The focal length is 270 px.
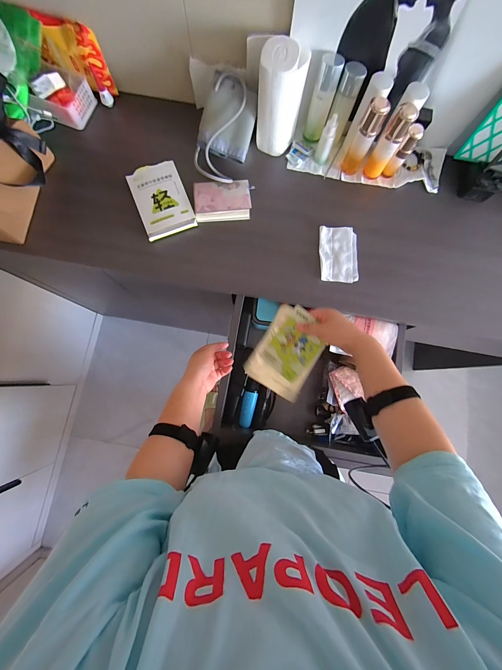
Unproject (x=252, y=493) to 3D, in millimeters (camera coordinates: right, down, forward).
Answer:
(1, 180, 305)

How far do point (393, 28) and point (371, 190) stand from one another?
0.278m

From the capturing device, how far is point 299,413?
2.291 feet

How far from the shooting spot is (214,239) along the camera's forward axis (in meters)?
0.660

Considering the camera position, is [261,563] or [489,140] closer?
[261,563]

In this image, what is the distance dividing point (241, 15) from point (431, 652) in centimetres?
103.2

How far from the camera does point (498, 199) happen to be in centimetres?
69.4

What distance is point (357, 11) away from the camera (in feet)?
1.572

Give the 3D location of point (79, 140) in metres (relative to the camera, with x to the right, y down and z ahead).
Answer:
(-0.447, -0.505, 0.696)

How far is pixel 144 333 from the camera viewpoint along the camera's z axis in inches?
58.03

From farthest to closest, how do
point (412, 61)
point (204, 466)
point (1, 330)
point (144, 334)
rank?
point (144, 334)
point (1, 330)
point (412, 61)
point (204, 466)

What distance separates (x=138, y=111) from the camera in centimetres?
72.2

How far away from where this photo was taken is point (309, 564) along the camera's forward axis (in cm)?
22.0

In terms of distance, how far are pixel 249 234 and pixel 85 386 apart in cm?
113.3

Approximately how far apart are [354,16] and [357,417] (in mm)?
717

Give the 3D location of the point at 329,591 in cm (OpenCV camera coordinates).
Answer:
(5.9, 19.3, 20.1)

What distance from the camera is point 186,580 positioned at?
20.5 cm

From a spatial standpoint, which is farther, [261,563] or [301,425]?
[301,425]

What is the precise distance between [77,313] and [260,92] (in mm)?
1027

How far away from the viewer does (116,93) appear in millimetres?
694

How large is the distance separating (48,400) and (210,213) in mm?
1021

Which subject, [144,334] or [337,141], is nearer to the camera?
[337,141]

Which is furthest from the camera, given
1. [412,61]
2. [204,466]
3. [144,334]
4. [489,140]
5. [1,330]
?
[144,334]
